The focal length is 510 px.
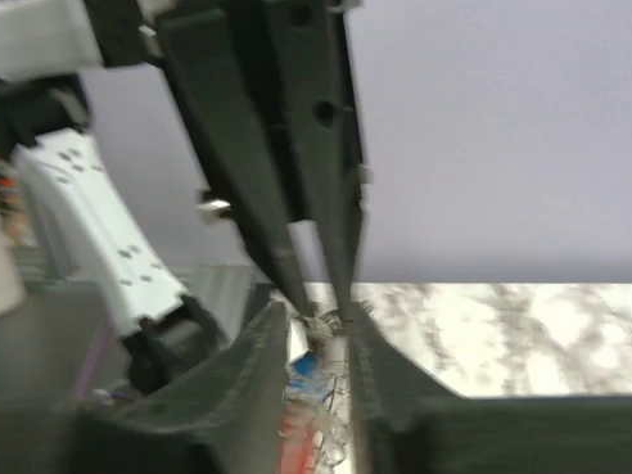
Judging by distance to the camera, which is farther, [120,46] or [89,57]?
[89,57]

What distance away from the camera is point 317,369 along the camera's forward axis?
172 mm

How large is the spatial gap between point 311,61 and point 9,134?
0.388m

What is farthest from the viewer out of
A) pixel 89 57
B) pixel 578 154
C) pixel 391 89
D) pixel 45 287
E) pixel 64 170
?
pixel 45 287

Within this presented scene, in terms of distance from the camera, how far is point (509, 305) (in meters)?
0.728

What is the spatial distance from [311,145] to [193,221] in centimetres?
63.9

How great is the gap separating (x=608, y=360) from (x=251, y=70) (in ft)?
2.109

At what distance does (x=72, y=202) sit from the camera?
466 millimetres

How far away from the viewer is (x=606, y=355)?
637 millimetres

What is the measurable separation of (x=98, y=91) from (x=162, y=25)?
584 mm

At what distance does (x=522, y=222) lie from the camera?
767mm

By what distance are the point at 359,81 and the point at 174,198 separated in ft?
1.056

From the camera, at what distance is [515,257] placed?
0.799 metres

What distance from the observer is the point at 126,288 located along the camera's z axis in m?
0.472

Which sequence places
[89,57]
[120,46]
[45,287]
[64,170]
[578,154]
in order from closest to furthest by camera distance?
[120,46]
[89,57]
[64,170]
[578,154]
[45,287]

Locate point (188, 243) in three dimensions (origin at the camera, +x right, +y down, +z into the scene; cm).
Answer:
(-20.1, 1.0, 80.5)

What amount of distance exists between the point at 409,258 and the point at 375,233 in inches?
2.88

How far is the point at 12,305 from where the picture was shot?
729mm

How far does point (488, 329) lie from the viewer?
0.684 metres

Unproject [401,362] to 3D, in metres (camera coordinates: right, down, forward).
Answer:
(0.016, 0.024, 0.096)

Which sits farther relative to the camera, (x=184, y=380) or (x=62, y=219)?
(x=62, y=219)

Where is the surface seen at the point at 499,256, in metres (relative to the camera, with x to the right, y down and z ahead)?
(0.294, 0.031, 0.797)

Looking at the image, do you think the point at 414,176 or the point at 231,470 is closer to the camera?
the point at 231,470
